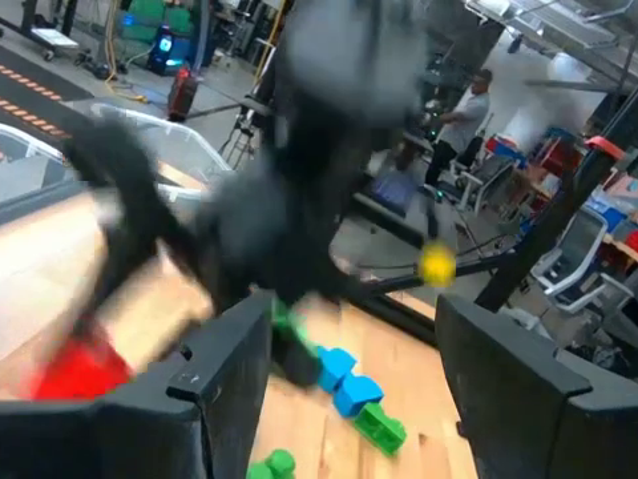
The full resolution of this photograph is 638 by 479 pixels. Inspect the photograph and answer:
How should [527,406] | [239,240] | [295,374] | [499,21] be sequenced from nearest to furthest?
[527,406] → [239,240] → [295,374] → [499,21]

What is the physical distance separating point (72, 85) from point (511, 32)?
4.565m

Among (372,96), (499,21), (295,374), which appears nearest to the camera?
(372,96)

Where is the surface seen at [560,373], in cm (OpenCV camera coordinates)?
(3.6, 2.0, 6.5)

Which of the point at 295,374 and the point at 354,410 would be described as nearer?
the point at 295,374

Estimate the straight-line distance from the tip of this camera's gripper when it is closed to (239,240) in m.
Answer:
0.120

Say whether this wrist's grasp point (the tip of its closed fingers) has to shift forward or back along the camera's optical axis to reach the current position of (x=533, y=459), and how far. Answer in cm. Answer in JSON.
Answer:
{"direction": "back", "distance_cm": 4.3}

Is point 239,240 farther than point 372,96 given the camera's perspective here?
Yes

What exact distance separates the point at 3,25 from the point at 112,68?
89.0cm

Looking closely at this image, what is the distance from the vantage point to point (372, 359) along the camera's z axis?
2.360ft

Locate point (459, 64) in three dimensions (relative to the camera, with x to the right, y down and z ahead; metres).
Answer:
(1.638, -2.044, 5.077)

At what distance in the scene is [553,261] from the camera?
3.608 metres

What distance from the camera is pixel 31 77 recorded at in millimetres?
3188

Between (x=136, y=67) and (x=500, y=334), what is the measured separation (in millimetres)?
5314

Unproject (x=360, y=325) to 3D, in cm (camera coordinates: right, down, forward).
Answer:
(7.7, 15.8, 79.5)

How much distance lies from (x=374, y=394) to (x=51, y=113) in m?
3.143

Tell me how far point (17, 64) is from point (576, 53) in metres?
5.508

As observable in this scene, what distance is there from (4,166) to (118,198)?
39.3 centimetres

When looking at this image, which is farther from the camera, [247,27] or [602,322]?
[247,27]

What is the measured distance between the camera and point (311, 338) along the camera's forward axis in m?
0.689

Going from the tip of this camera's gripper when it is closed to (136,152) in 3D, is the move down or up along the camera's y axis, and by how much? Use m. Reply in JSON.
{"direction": "up", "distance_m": 0.061}

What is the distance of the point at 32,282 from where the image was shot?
0.374 metres

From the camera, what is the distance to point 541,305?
3669 millimetres

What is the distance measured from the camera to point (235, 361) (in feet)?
0.246

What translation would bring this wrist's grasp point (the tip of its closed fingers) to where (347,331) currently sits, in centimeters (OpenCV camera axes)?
(4.2, 14.2, 64.7)

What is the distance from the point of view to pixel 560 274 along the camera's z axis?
3.611m

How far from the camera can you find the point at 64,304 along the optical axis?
47.6cm
